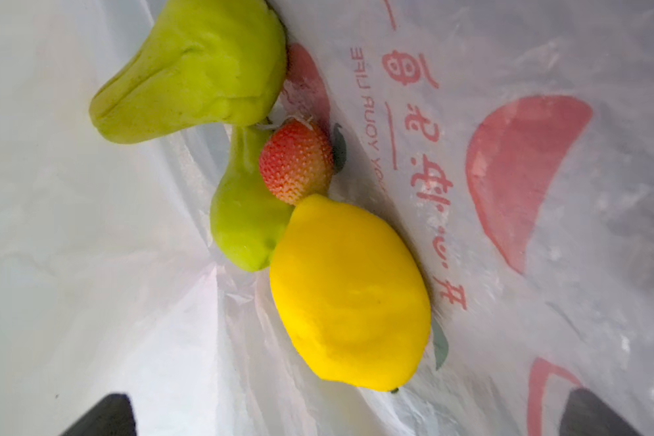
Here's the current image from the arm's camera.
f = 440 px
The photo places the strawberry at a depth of 8 inches.
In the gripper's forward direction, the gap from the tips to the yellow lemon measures 3 inches.
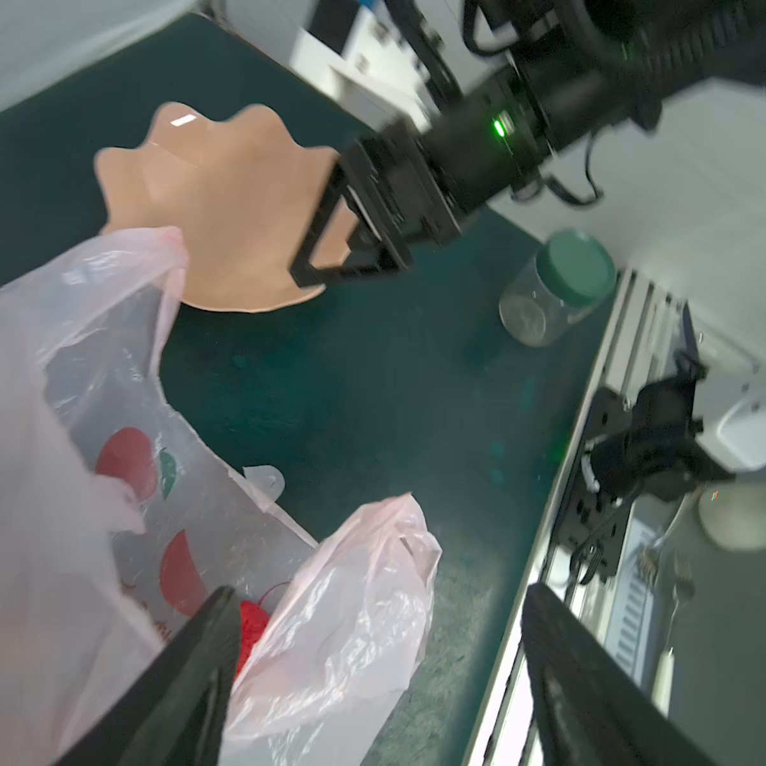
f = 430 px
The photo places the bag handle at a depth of 8 inches.
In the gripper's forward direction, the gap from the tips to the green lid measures 14 inches.
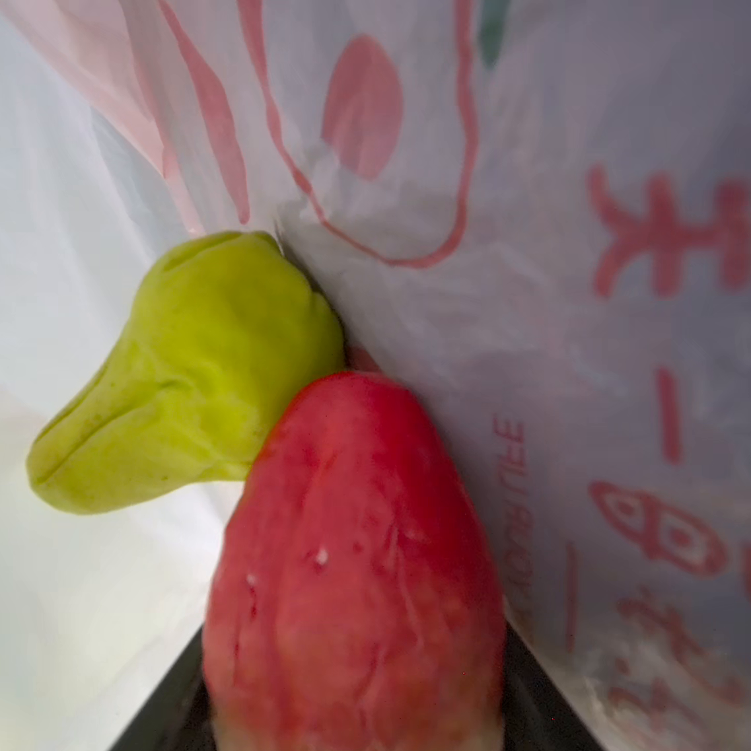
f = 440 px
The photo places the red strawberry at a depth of 3 inches.
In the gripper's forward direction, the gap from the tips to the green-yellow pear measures 1 inch.
